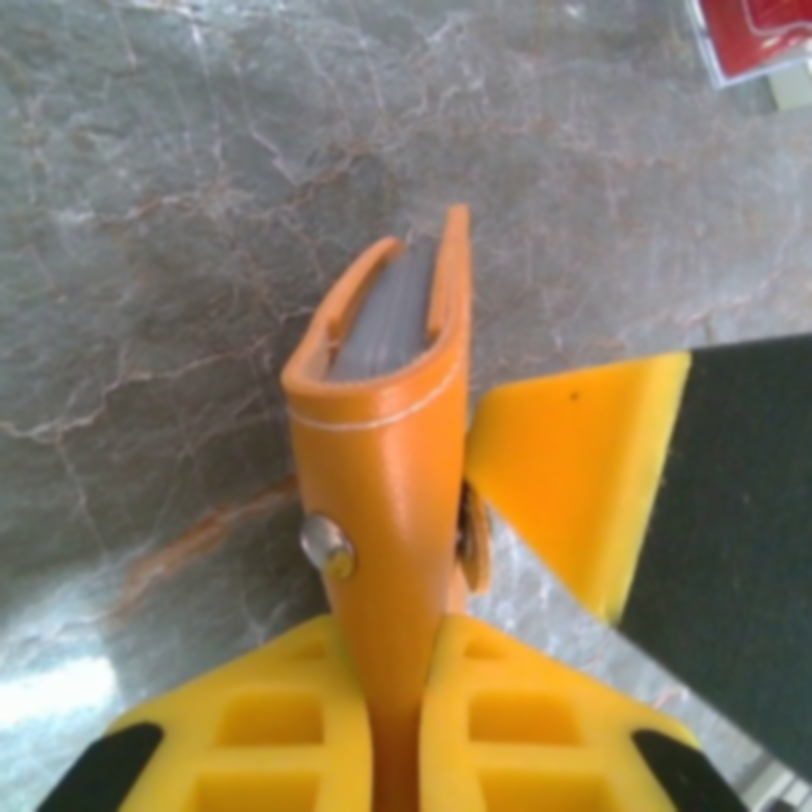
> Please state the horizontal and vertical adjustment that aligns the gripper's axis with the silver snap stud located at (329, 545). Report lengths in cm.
left 0.6, up 3.4
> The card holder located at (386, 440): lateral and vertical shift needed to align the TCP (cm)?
left 0.1, up 4.4
